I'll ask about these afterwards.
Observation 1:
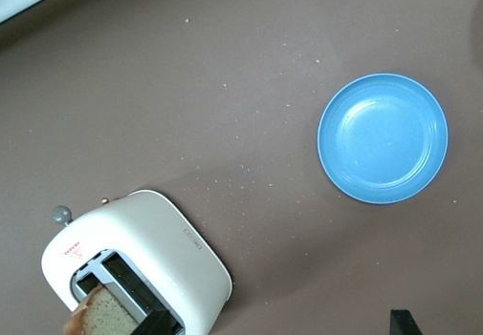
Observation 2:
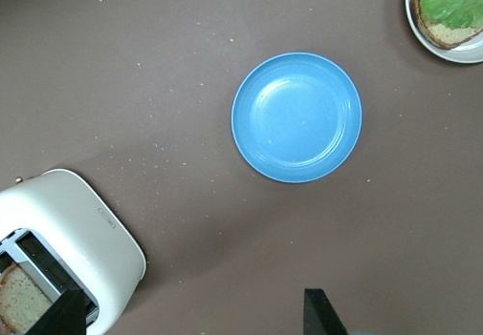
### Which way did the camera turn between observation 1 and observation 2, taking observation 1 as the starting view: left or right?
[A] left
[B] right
[B] right

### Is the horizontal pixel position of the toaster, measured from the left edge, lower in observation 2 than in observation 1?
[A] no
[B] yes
[B] yes

